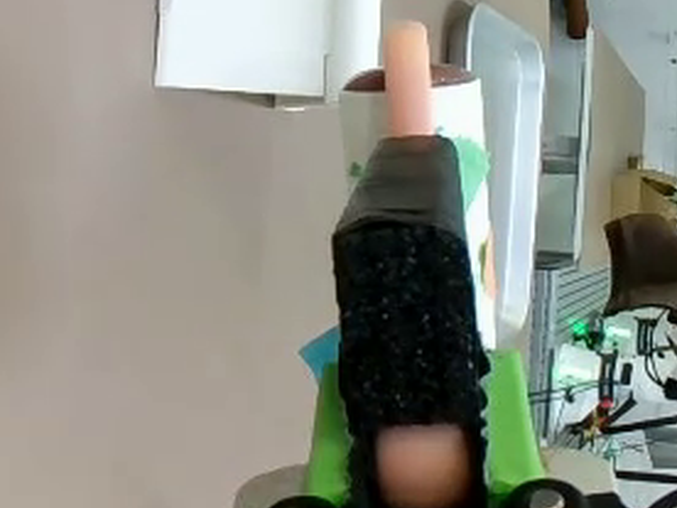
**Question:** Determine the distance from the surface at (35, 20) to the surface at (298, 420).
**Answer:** 349 millimeters.

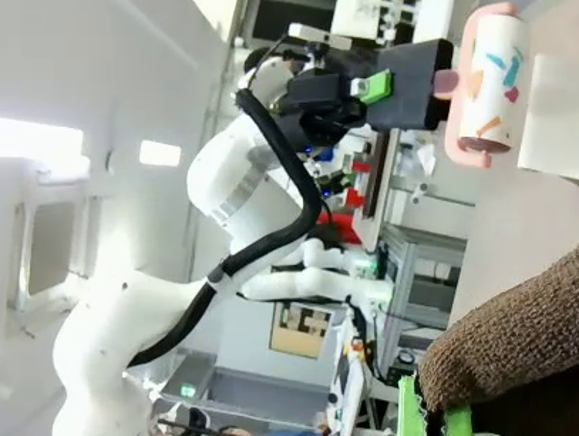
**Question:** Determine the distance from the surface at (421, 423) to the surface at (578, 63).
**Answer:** 395 millimeters.

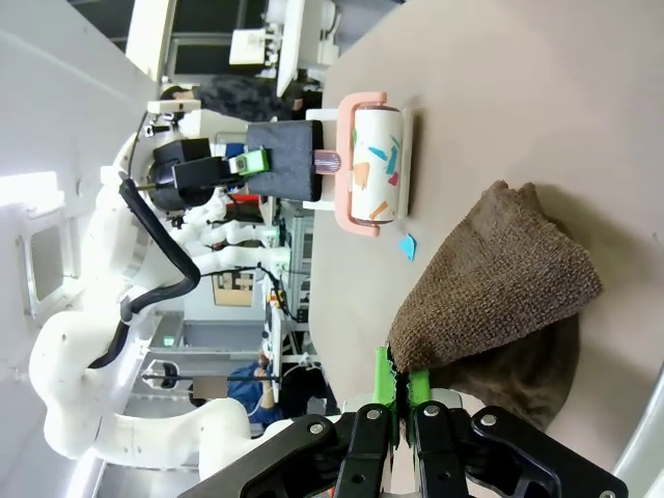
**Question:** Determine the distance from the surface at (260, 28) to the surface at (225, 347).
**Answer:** 4813 millimeters.

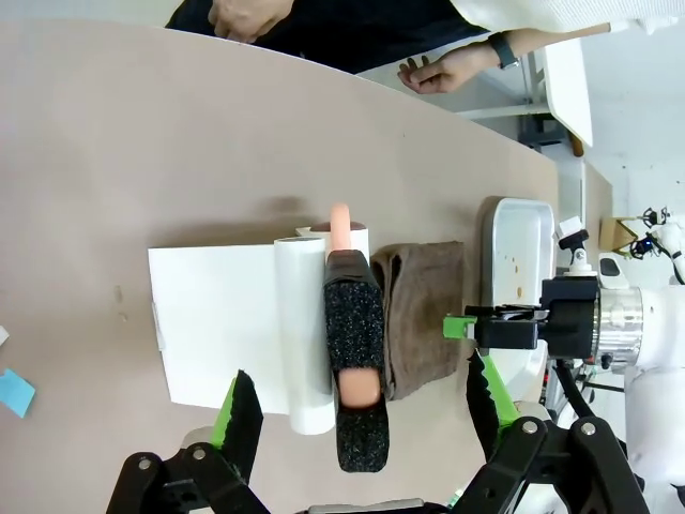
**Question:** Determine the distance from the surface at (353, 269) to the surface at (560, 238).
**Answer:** 314 millimeters.

